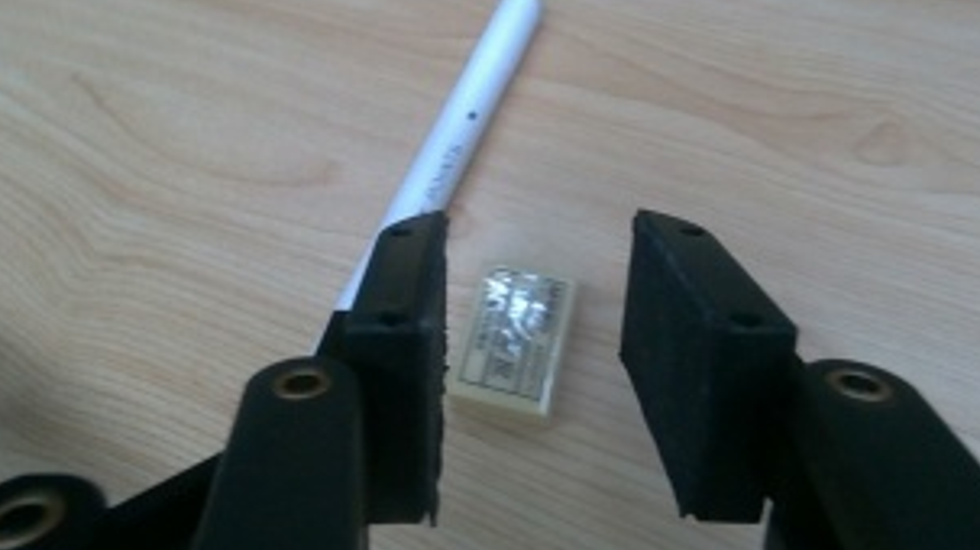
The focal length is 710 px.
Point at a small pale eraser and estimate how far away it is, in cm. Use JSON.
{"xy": [515, 338], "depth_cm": 15.1}
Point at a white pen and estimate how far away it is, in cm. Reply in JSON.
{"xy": [464, 137], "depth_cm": 18.0}
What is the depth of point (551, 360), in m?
0.15
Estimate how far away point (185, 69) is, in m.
0.22
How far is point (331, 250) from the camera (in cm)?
18.0
